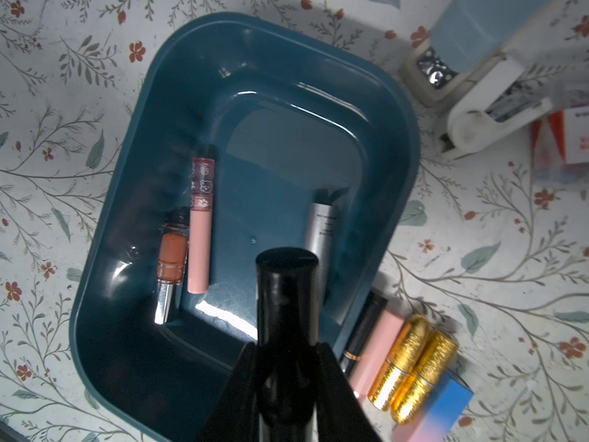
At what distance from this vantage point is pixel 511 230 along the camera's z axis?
18.8 cm

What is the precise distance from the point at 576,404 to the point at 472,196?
16.3 centimetres

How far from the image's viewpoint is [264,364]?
0.078 meters

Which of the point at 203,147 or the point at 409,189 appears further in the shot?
the point at 203,147

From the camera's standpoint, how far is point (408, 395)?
0.622 ft

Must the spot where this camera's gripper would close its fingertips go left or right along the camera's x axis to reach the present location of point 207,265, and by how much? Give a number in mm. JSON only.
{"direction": "left", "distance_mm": 70}

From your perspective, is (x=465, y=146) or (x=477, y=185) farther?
(x=477, y=185)

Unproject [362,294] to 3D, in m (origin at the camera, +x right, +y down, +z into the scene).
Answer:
(0.037, 0.038, 0.138)

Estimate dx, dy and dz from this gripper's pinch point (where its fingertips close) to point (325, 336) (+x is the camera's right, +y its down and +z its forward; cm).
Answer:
(2.5, 3.6, 10.2)

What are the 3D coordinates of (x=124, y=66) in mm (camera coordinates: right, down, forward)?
(-150, -128, 214)

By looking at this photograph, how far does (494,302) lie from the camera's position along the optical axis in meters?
0.193

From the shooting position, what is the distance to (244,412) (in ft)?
0.215

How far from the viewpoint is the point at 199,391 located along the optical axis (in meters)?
0.199

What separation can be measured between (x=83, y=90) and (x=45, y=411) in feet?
0.970

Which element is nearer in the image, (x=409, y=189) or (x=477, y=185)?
(x=409, y=189)

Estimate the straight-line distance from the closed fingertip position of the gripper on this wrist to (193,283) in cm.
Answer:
13.1

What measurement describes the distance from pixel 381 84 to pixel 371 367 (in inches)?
7.16

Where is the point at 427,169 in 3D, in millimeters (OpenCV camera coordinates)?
(102, -37, 192)

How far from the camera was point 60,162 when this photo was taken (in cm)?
22.7

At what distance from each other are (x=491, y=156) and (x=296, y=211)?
0.494 feet

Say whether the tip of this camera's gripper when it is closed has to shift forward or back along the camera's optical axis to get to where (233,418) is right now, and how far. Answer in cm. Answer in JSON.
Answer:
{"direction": "back", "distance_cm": 3.4}

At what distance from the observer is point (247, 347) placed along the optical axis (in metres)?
0.090

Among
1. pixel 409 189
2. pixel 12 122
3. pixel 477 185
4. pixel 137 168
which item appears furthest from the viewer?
pixel 12 122

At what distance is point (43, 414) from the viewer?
0.812 feet

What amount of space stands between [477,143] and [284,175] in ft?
0.438

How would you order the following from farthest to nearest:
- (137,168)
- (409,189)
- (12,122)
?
(12,122), (137,168), (409,189)
